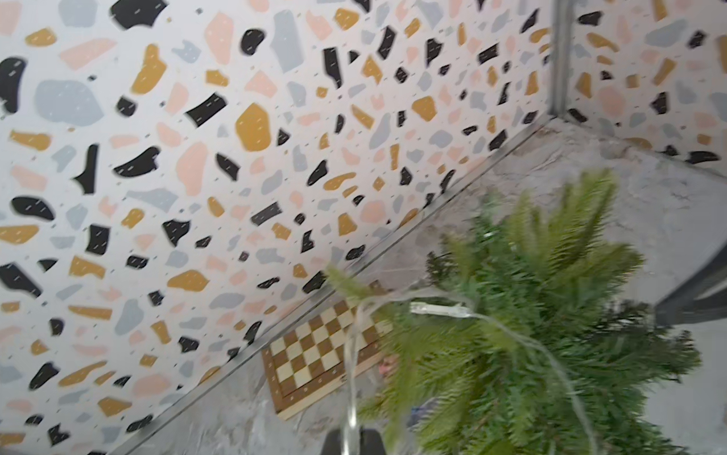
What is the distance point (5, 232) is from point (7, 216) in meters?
0.019

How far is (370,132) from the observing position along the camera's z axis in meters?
0.676

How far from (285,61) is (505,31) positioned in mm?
450

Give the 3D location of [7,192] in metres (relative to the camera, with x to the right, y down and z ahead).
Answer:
(-0.397, -0.036, 0.423)

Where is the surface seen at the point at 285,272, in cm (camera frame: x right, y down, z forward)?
(-14.5, 7.9, 70.6)

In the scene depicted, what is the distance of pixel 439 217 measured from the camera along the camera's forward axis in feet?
2.578

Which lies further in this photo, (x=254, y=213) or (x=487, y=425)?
(x=254, y=213)

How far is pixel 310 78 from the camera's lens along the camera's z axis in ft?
1.871

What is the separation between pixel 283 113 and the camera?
57.0cm

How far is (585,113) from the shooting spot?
0.841 meters

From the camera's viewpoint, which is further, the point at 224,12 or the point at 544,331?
the point at 224,12

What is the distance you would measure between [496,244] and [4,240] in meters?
0.538

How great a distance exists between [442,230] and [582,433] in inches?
19.79

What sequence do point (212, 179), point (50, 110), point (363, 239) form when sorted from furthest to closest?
1. point (363, 239)
2. point (212, 179)
3. point (50, 110)

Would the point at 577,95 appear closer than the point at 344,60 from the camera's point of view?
No

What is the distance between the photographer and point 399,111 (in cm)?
69.1

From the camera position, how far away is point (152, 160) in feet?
1.630

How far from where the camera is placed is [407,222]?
82.3cm

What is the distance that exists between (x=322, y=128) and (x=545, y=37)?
0.531 metres

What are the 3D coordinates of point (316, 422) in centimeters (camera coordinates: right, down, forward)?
(-7.4, 28.5, 59.3)

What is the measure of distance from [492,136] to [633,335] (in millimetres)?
631

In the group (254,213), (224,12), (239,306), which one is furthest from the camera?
(239,306)

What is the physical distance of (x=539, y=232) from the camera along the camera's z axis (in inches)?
12.23
